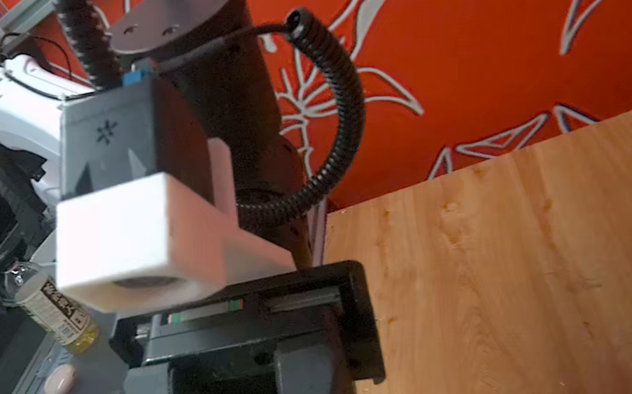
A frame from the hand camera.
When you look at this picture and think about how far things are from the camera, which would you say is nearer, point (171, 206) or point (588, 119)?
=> Pretty sure it's point (171, 206).
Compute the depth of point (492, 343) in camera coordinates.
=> It's about 44.9 centimeters away.
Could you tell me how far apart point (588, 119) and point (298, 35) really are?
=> About 63.6 centimeters.
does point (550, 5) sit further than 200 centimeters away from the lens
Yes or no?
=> No.
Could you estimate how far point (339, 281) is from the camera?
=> Depth: 16.4 centimeters.
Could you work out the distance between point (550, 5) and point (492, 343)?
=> Close to 37.5 centimeters.
